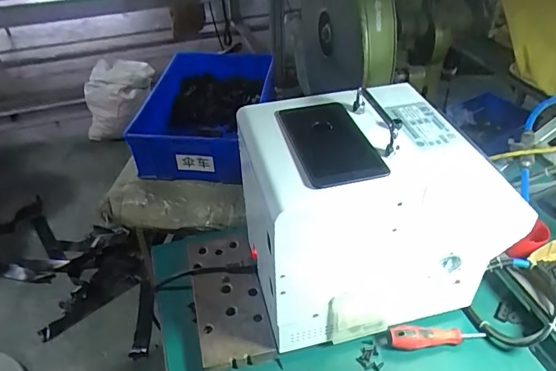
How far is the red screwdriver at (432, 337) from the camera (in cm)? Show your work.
Edges: (376, 337), (486, 337)
Real size across the line of sight ≈ 15.6 cm
Size in pixels = 486 − 376 = 110 px
Focal length ≈ 450 px
Distance from the camera = focal length × real size / size in pixels = 450 × 15.6 / 110 = 63.8 cm
